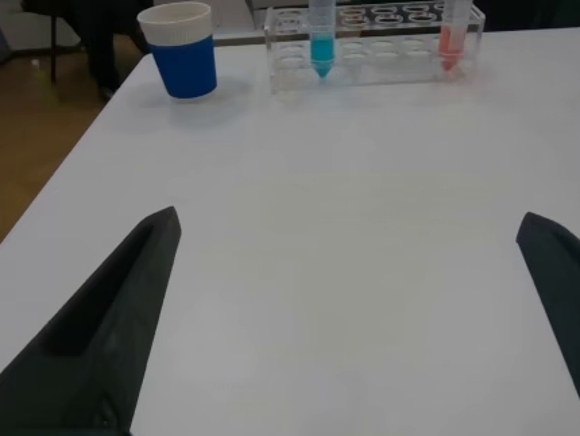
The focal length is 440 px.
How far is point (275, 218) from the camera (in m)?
0.34
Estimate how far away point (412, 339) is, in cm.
25.8
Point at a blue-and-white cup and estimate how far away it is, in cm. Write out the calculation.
Pixel: (176, 24)
Opposite edges: (153, 53), (212, 47)
Apparent size = √((212 - 153)² + (53 - 47)²) = 59 px
Physical size ≈ 6.2 cm
Depth = focal length · physical size / apparent size = 440 · 6.2 / 59 = 46.2 cm
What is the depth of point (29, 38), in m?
2.73
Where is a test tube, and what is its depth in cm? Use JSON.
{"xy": [323, 49], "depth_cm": 48.6}
